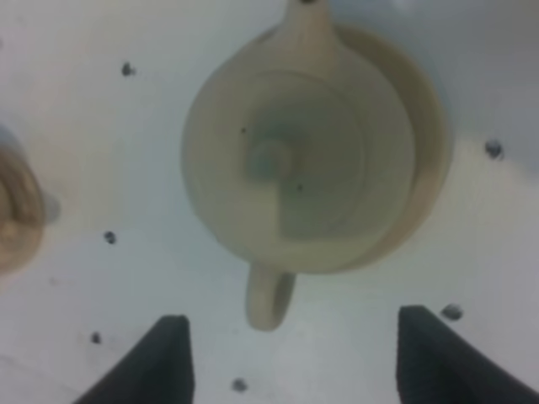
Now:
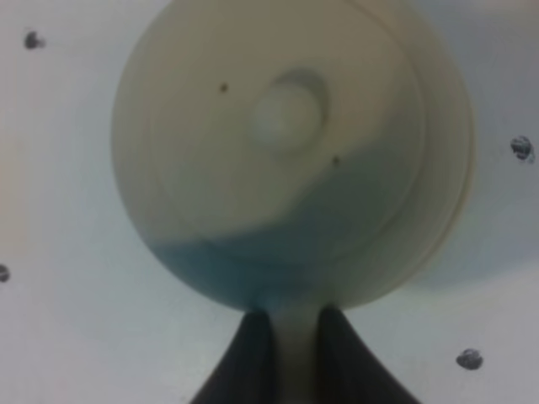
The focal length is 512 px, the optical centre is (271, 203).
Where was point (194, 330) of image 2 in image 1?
[233, 282]
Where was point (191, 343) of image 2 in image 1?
[231, 292]
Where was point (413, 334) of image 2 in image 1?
[395, 294]
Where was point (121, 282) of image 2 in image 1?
[182, 245]
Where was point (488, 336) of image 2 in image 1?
[454, 298]
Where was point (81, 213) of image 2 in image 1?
[154, 194]
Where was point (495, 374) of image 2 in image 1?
[460, 329]
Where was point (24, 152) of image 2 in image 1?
[116, 150]
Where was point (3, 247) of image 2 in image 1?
[103, 217]
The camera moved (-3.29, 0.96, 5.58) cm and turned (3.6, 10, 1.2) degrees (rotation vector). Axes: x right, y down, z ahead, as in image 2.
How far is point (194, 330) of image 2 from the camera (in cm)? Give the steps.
Same point in image 1: (233, 282)
Lens distortion: small
Corrected for the turn = (233, 282) rotated by (-3.6, -10, -1.2) degrees = (142, 320)
Shift in x = 142 − 194 = -52 px
Pixels from centre = 142 − 271 = -129 px
Depth = (focal length × move right − pixels from centre × move ahead) / shift = (512 × (-3.29) − (-129) × 5.58) / (-52) = (-1684.48 − (-719.82)) / (-52) = -964.66 / (-52) = 18.6 cm
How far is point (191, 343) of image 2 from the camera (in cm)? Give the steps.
Same point in image 1: (231, 292)
Lens distortion: small
Corrected for the turn = (231, 292) rotated by (-3.6, -10, -1.2) degrees = (140, 331)
Shift in x = 140 − 191 = -51 px
Pixels from centre = 140 − 271 = -131 px
Depth = (focal length × move right − pixels from centre × move ahead) / shift = (512 × (-3.29) − (-131) × 5.58) / (-51) = (-1684.48 − (-730.98)) / (-51) = -953.5 / (-51) = 18.7 cm
